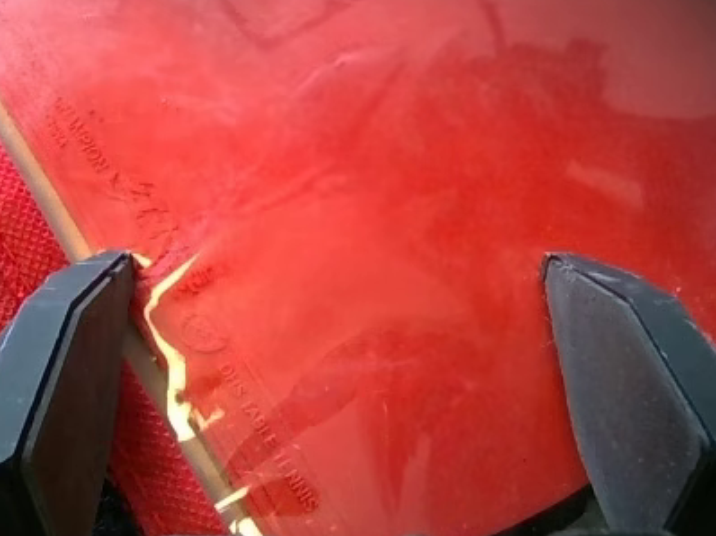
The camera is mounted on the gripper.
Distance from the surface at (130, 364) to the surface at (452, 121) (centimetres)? approximately 7.6 cm
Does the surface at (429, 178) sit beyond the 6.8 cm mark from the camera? yes
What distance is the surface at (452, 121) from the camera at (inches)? approximately 5.5 in
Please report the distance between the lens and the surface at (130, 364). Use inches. approximately 4.6 in
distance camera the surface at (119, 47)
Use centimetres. approximately 13.4 cm
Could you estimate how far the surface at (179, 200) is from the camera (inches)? approximately 5.0 in
